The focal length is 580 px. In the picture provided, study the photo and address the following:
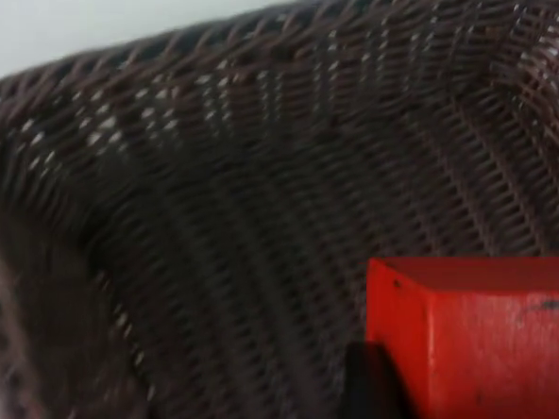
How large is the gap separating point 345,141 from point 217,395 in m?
0.127

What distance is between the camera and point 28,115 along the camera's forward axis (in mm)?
195

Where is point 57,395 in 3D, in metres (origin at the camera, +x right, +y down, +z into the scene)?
(-0.067, 0.056, 0.175)

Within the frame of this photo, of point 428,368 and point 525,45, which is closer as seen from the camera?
point 428,368

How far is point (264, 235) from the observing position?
25.0cm

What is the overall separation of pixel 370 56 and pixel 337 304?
4.17 inches

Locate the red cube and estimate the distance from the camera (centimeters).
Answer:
(479,347), 8.4 centimeters

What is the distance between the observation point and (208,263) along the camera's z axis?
9.52 inches

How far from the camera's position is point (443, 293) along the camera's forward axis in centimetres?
8.6

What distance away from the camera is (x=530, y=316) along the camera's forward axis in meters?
0.085

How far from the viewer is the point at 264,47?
21.6cm

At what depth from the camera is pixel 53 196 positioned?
21.4cm

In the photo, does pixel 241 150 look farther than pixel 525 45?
No

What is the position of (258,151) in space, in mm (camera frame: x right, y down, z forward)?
(-10, -26, 260)

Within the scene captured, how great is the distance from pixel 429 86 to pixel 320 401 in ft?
0.509

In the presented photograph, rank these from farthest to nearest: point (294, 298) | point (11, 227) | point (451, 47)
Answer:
1. point (451, 47)
2. point (294, 298)
3. point (11, 227)

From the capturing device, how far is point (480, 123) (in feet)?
0.942

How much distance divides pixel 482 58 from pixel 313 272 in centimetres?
13.4
